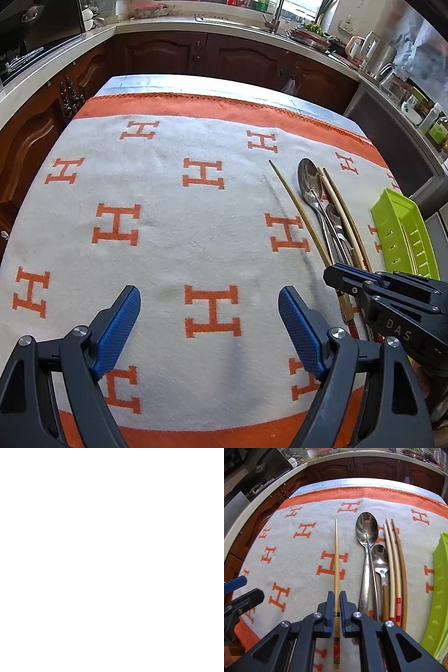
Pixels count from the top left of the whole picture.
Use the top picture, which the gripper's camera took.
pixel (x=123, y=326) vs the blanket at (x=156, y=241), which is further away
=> the blanket at (x=156, y=241)
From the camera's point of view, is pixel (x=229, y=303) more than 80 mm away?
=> yes
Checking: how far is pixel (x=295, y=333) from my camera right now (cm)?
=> 9.0 cm
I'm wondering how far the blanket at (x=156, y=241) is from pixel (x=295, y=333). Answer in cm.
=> 13.9 cm
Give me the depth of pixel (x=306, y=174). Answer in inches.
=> 9.7 in
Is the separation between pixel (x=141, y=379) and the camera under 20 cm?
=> yes
